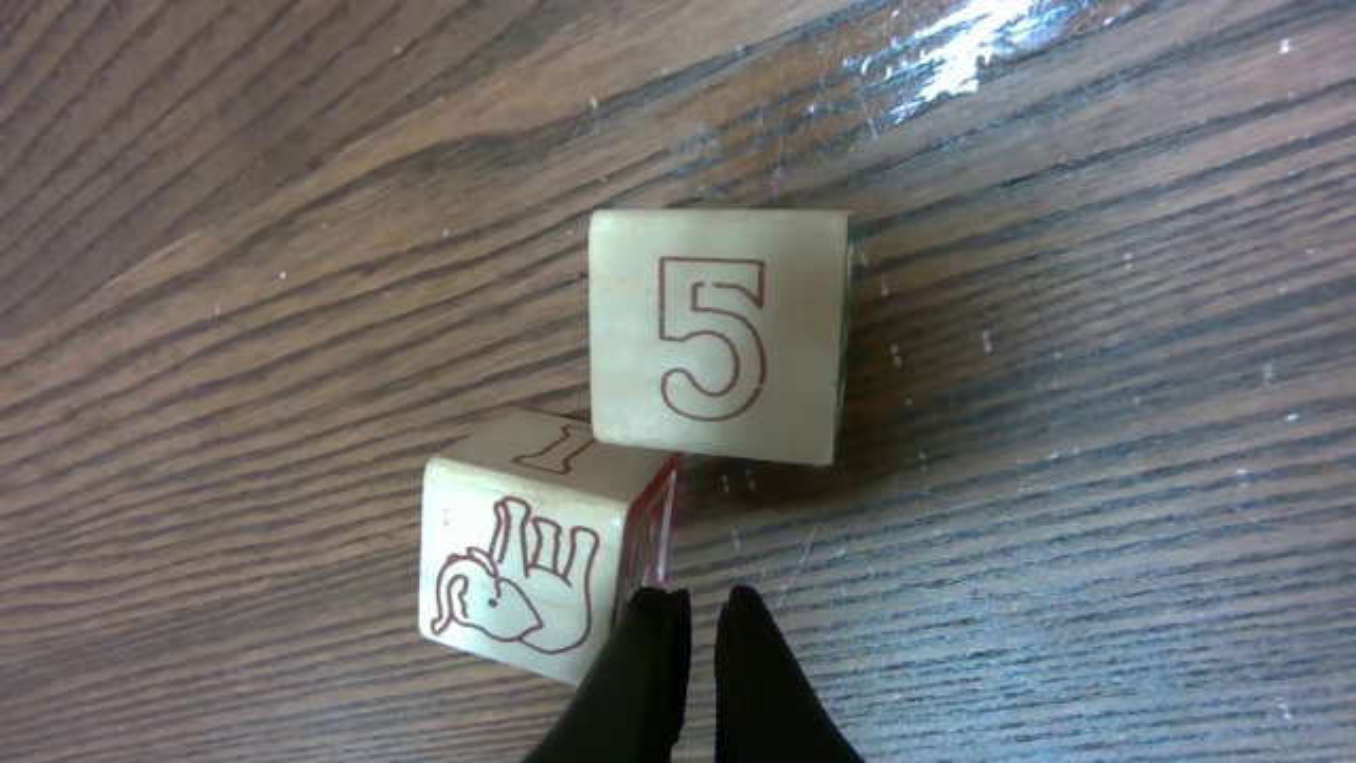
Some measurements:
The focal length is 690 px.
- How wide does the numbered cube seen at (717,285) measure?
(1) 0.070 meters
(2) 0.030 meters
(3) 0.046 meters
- (2)
